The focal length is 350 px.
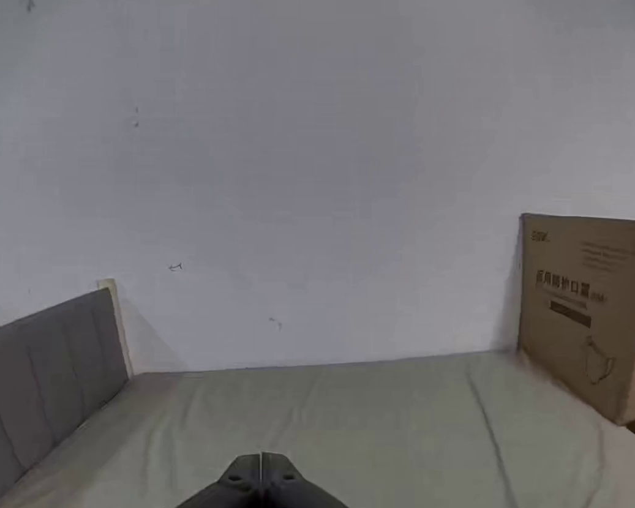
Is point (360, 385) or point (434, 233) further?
point (434, 233)

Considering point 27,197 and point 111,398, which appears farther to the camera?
point 27,197

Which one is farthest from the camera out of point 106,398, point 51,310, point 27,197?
point 27,197

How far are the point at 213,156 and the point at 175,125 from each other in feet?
0.607

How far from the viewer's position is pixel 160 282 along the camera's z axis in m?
1.143

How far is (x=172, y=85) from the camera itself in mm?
1085

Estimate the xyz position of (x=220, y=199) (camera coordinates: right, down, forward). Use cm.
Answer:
(-31.7, -18.7, 113.0)

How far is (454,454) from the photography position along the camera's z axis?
2.040ft

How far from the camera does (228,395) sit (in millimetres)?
958

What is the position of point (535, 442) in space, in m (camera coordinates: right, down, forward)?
(0.513, 0.389, 0.615)

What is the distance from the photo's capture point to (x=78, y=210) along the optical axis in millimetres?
1108

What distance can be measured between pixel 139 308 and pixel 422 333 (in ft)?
3.374

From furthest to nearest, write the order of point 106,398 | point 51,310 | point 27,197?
1. point 27,197
2. point 106,398
3. point 51,310

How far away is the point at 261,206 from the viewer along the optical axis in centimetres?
113.6

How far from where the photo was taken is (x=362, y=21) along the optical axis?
3.527ft

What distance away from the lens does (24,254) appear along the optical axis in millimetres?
1107

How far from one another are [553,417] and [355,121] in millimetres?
1040

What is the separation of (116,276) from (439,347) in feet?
3.983

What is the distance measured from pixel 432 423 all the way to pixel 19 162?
5.759 feet

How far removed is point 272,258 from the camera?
1.151m

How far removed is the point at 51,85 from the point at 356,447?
1.669 m

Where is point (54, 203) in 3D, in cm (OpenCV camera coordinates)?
(-100.8, -24.4, 110.0)

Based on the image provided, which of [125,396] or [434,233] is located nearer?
[125,396]
